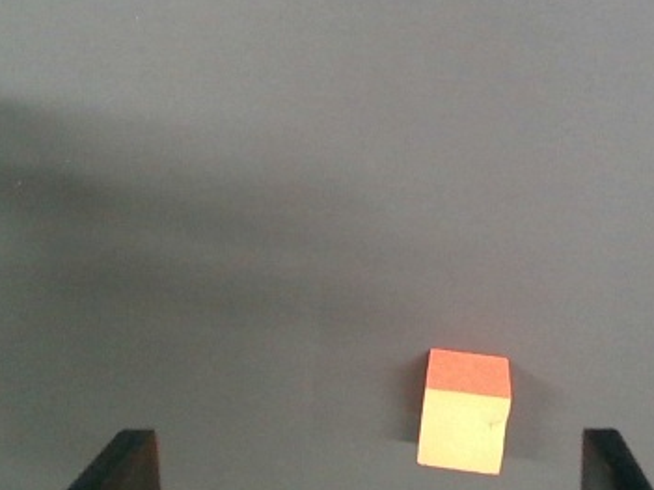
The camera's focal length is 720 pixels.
**Range to the spot at pixel (x=189, y=282) in cm? Leave out the unit.**
57.8

**Is the spot at pixel (x=73, y=237) nearer the camera than the spot at pixel (x=474, y=27) is? Reply YES or NO.**
NO

**How far into the scene is the spot at pixel (x=198, y=377), counting from the camera in cm? Leave out the unit.**
60.2

